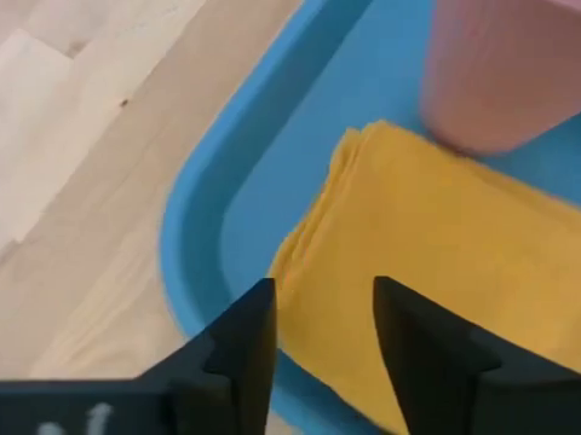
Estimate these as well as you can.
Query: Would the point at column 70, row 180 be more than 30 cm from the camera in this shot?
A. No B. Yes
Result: A
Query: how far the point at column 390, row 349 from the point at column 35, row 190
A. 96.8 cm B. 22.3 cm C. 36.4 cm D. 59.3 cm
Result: B
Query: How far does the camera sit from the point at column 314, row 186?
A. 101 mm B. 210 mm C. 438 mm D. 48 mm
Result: B
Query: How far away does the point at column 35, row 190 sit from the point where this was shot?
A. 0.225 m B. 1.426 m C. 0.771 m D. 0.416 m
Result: A
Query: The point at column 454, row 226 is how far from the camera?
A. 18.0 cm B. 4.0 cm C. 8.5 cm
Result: A
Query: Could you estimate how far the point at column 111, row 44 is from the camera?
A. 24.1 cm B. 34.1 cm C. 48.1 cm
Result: A
